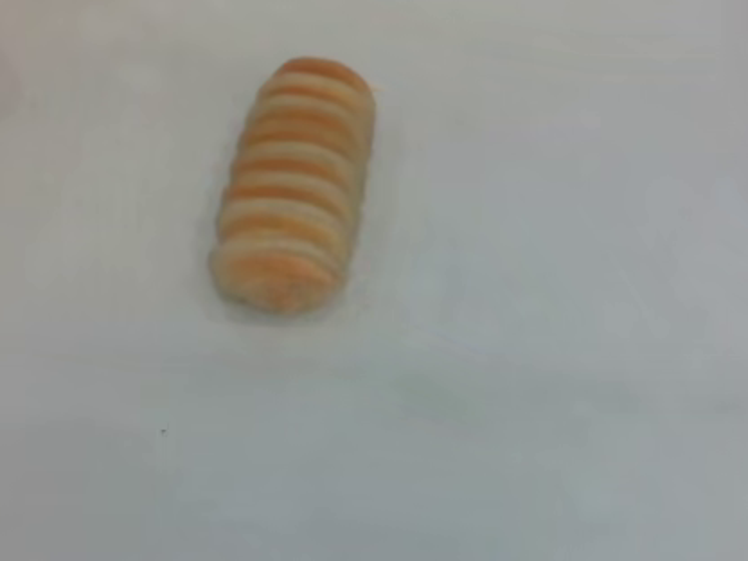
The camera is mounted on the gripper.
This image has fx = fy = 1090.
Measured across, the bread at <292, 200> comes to 60 millimeters.
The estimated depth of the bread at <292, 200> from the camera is 487 millimeters.
